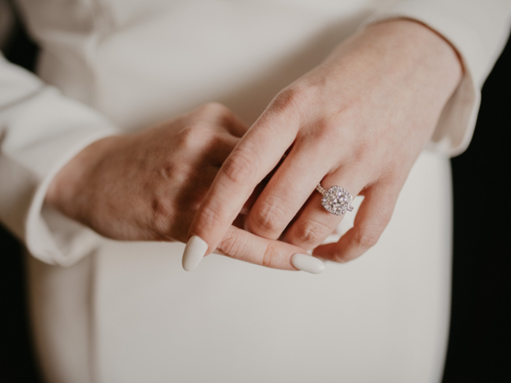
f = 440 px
Given the spot at x=293, y=50 and the silver ring setting at x=336, y=199, return the one farther from the camera. Reply in plain English.
=> The spot at x=293, y=50 is further away.
Give me the direct distance from the silver ring setting at x=336, y=199 to the spot at x=344, y=323. I need it in mm. Reply in plain English.
=> 130mm or so.
distance from camera to the spot at x=25, y=181 in mm? Reply in plain English.
=> It's about 259mm away.
The spot at x=61, y=170 — depth in mm? Reply in plain English.
=> Close to 267mm.
Quick check: how far is the spot at x=25, y=181 from the spot at x=293, y=50 in mm? Reply in plain English.
=> Close to 186mm.
From where this photo was taken, how far away is the spot at x=344, y=323 in mm? Reply in plain English.
=> Estimated at 298mm.
